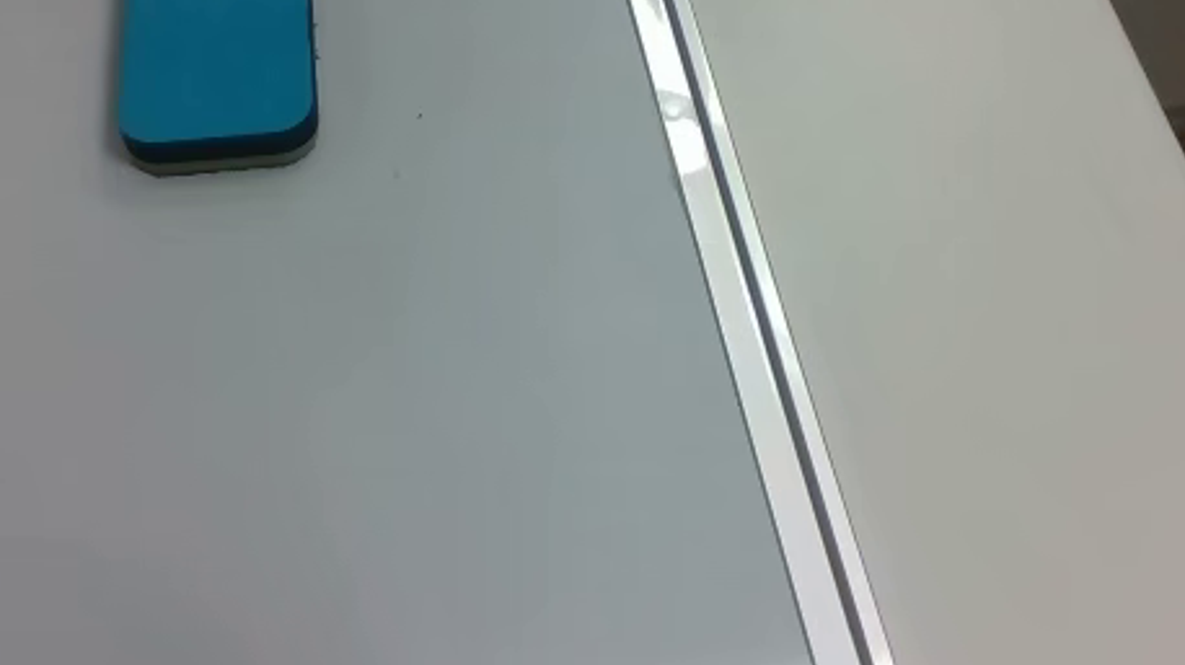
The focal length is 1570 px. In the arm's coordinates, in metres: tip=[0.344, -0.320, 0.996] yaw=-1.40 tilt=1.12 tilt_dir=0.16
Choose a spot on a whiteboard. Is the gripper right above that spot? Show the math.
Whiteboard: pixel (347, 454)
Spot straight below the gripper: below the picture
Gap right in the picture ~ -0.046 m
Gap up in the picture ~ 0.135 m
Picture right, in the arm's axes = (cos(yaw), sin(yaw)) = (cos(-1.40), sin(-1.40)) = (0.170, -0.985)
Picture up, in the arm's axes = (-sin(yaw), cos(yaw)) = (0.985, 0.170)
Move = gap right * picture right + gap up * picture up = -0.046 * (0.170, -0.985) + 0.135 * (0.985, 0.170) = (0.125, 0.068) m
New position = tip + move = (0.344, -0.320) + (0.125, 0.068) = (0.469, -0.252) m
Length of the move = sqrt(0.125**2 + 0.068**2) = 0.142 m
Lined up (within 0.02 m)? 0.142 >= 0.02, so no
